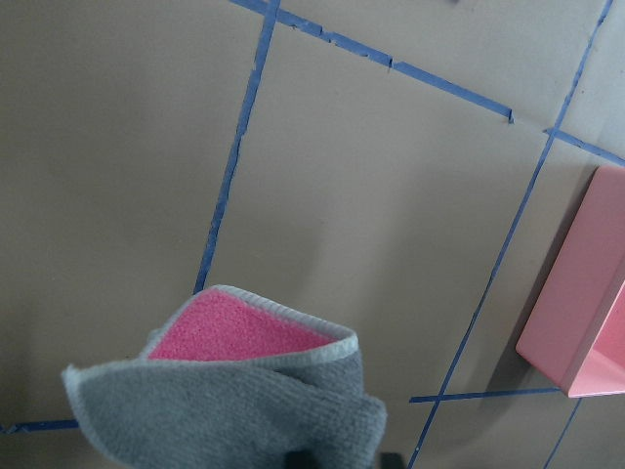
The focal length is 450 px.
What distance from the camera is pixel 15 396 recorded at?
1.266ft

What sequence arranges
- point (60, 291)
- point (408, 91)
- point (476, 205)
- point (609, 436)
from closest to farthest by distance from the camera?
point (60, 291) → point (408, 91) → point (476, 205) → point (609, 436)

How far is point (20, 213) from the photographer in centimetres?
33.9

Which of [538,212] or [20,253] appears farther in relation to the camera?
[538,212]

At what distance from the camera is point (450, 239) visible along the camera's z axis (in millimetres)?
554

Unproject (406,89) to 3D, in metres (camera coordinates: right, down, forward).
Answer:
(0.093, -0.146, 0.450)

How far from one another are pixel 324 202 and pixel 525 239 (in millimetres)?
327

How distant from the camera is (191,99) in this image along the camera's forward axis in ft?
1.193

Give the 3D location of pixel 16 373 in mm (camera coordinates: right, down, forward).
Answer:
(-249, 115, 380)

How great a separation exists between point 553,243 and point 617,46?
26.5 centimetres

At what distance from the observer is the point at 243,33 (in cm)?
36.3

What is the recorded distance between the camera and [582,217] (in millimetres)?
635

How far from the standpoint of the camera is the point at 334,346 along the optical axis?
0.179 m

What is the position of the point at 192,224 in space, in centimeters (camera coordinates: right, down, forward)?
(-10.6, -1.1, 40.2)

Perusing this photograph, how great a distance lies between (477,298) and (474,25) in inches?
13.50

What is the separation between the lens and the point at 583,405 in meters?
0.890

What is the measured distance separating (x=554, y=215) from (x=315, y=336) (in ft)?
1.780

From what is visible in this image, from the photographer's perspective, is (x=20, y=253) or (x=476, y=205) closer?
(x=20, y=253)

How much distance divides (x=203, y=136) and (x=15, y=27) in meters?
0.144

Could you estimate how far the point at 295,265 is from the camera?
18.38 inches

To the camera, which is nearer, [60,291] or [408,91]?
[60,291]

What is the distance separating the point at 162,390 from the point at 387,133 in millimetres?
348

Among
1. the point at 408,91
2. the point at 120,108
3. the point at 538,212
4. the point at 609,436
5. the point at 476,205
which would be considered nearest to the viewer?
the point at 120,108
